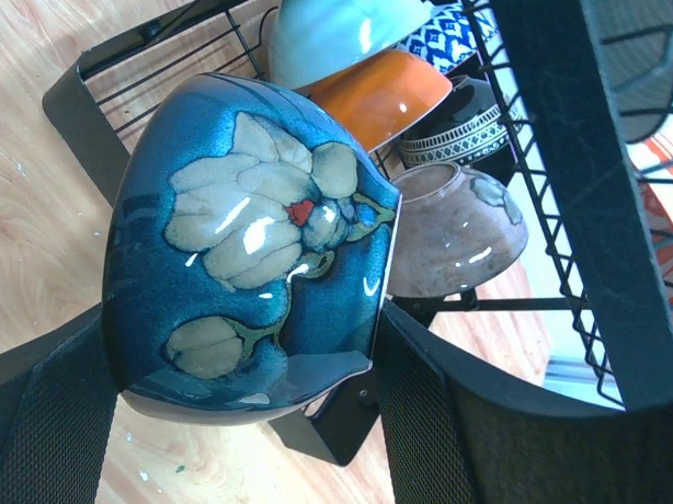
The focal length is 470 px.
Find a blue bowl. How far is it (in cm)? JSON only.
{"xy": [251, 231], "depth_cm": 11.4}
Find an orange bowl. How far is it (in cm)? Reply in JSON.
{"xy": [377, 96], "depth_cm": 30.8}
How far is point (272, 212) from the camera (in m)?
0.115
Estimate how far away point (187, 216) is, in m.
0.112
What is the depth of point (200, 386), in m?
0.122
